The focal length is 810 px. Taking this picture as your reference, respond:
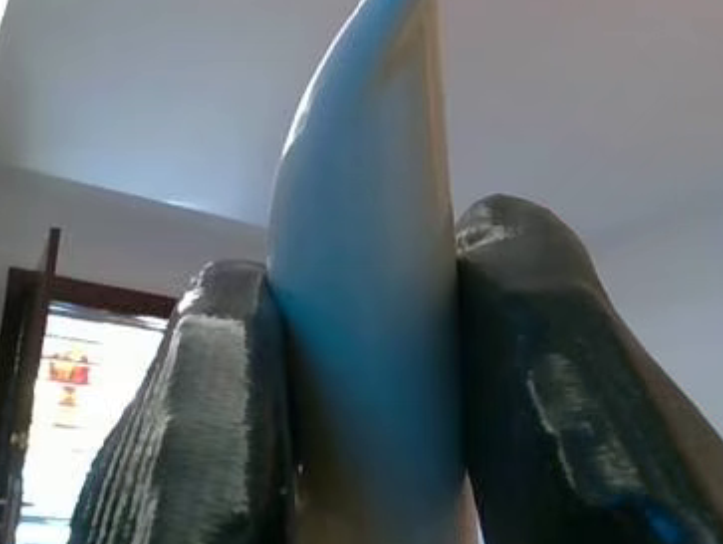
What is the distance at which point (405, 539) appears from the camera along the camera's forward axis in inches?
3.49

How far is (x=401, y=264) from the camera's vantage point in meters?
0.08

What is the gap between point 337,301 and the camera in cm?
8.1

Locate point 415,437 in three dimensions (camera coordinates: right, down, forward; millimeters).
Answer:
(5, 17, 84)

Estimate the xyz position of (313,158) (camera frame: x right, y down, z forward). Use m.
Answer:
(-0.005, -0.011, 0.081)

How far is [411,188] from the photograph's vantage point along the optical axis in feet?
0.27

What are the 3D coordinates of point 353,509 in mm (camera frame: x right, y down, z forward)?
(-1, 26, 88)

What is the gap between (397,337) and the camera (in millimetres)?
81

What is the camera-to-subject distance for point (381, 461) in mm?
85

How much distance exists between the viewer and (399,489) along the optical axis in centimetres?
8.6

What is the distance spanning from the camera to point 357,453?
3.37 inches

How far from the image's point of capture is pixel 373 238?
0.265ft
